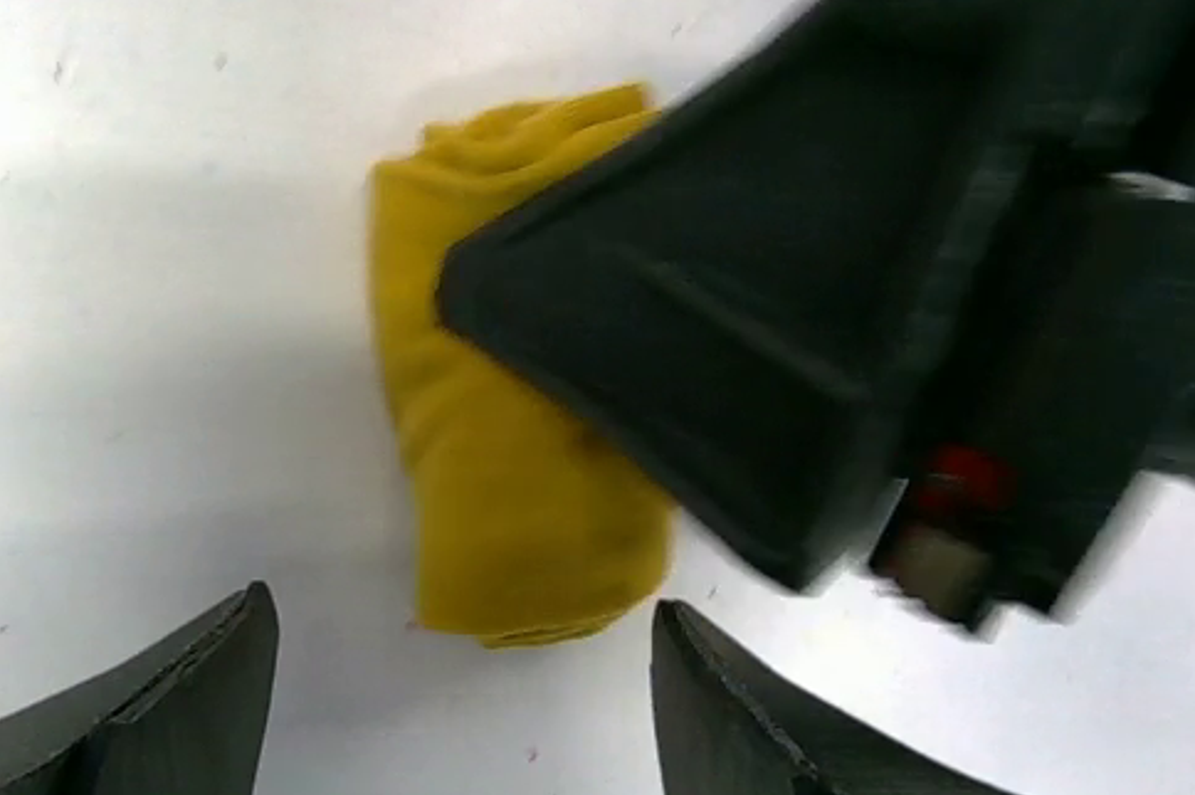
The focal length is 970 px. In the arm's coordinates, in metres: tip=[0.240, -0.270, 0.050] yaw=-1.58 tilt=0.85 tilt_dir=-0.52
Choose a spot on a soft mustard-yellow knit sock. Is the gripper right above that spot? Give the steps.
Soft mustard-yellow knit sock: pixel (539, 527)
Spot straight below the gripper: (437, 603)
Error right in the image ≈ 0.015 m
Error up in the image ≈ 0.013 m
Image right, in the arm's axes = (cos(yaw), sin(yaw)) = (cos(-1.58), sin(-1.58)) = (-0.009, -1.000)
Image up, in the arm's axes = (-sin(yaw), cos(yaw)) = (1.000, -0.009)
Move = error right × image right + error up × image up = 0.015 × (-0.009, -1.000) + 0.013 × (1.000, -0.009) = (0.013, -0.015) m
Target = tip + move = (0.240, -0.270) + (0.013, -0.015) = (0.253, -0.285) m
Distance to move = √(0.013² + (-0.015)²) = 0.01985 m
Lined up (within 0.02 m)? 0.01985 < 0.02, so yes
